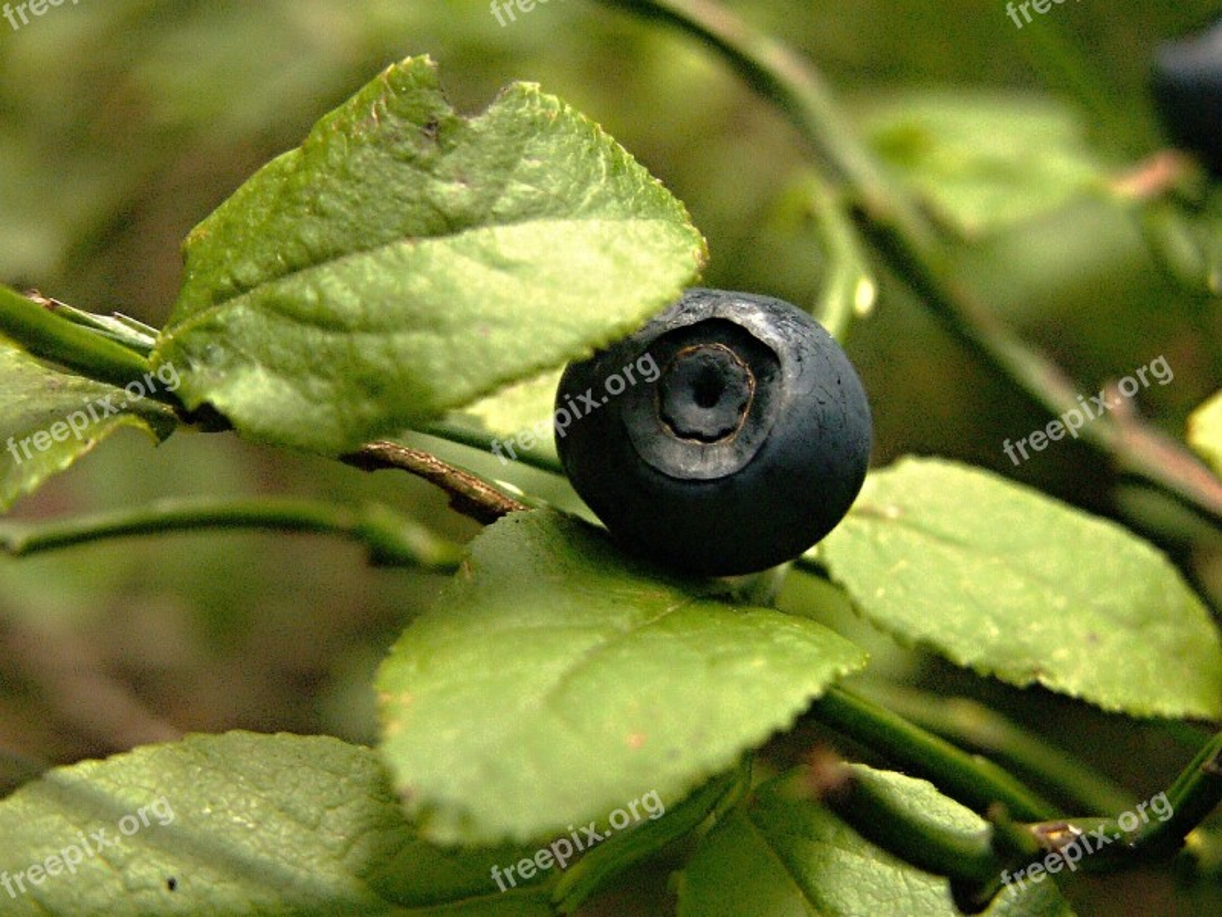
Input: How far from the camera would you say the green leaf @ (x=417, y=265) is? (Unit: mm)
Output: 49 mm
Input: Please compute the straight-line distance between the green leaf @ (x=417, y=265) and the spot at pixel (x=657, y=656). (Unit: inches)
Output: 0.4 in
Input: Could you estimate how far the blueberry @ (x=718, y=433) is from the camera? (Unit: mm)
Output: 52 mm
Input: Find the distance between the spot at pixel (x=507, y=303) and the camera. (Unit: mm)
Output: 48 mm
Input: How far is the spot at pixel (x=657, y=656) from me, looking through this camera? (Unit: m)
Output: 0.047 m
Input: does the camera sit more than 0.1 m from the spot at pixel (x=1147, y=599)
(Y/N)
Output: N
